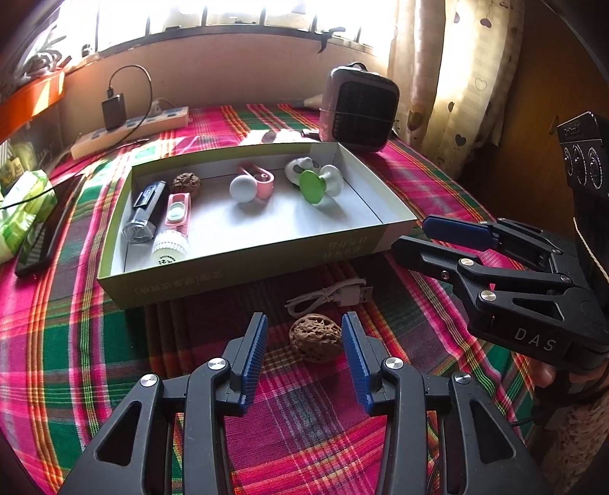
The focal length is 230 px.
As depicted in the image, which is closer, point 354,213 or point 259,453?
point 259,453

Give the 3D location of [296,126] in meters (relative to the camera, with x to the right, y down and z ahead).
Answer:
(-0.015, -0.243, 0.384)

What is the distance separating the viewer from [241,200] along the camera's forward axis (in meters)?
0.205

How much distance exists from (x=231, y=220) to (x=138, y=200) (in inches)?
3.47

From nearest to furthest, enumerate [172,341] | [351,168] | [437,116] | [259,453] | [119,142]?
[259,453] < [172,341] < [351,168] < [119,142] < [437,116]

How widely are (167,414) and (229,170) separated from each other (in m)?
0.231

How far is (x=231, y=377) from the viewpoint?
73 mm

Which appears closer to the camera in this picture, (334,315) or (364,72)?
(334,315)

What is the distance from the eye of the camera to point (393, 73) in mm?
425

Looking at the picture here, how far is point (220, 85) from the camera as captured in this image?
16.62 inches

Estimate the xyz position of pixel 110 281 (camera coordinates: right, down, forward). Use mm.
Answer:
(-112, 13, 101)

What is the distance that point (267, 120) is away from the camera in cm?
39.4

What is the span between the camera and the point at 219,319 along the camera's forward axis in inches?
5.44

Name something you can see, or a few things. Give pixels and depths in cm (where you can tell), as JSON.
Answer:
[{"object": "brown walnut", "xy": [314, 337], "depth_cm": 12.0}, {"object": "pink case", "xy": [177, 211], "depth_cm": 15.9}, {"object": "white USB cable", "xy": [327, 294]}, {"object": "shallow green box", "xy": [244, 278], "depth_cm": 14.8}, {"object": "white ball", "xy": [244, 189], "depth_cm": 20.0}, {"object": "green tissue pack", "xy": [19, 205]}]

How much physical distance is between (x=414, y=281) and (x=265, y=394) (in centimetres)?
14.7

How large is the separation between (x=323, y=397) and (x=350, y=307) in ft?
0.217

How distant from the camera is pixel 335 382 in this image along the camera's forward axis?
0.124 meters

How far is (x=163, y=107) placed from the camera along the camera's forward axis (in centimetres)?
34.8
